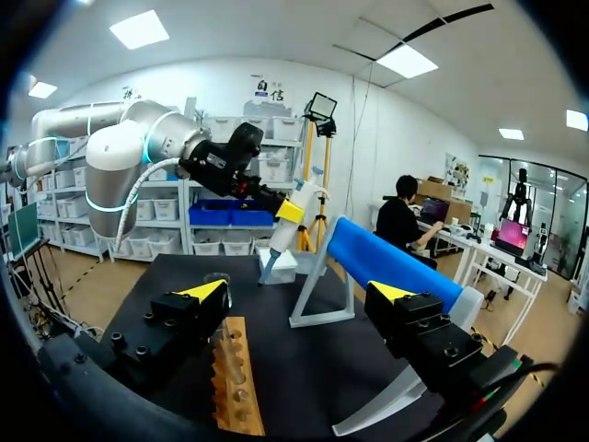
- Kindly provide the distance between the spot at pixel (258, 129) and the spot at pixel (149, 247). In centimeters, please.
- 209.6 cm.
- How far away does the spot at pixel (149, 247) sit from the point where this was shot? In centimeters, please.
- 161.3 cm.
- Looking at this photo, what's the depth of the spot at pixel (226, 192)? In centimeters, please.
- 26.6 cm.
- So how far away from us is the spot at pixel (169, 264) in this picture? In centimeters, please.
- 58.6 cm.
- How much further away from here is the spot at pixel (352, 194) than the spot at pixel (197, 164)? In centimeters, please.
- 245.4 cm.
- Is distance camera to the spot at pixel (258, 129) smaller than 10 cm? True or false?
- False.
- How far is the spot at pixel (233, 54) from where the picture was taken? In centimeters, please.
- 175.8 cm.
